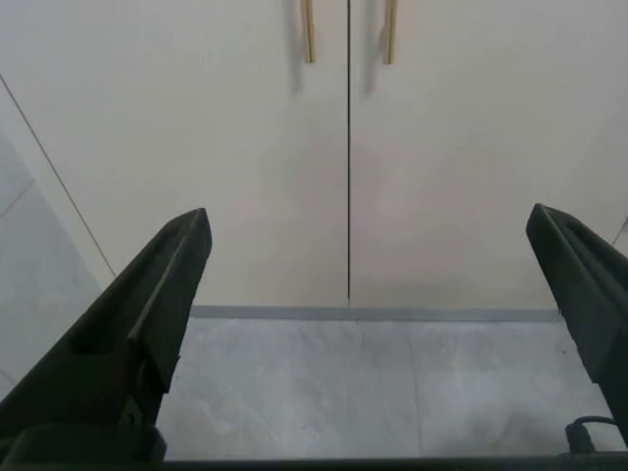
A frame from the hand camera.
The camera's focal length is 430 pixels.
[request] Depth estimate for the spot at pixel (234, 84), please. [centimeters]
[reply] 50.4 centimeters
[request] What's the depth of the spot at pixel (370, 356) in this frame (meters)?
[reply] 0.814 meters
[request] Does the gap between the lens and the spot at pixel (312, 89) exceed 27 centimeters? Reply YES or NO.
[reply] YES
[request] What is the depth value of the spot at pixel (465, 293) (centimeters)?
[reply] 73.1 centimeters
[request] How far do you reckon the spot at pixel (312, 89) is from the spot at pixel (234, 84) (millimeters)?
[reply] 90 millimeters
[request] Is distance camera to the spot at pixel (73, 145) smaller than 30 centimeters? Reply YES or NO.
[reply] NO
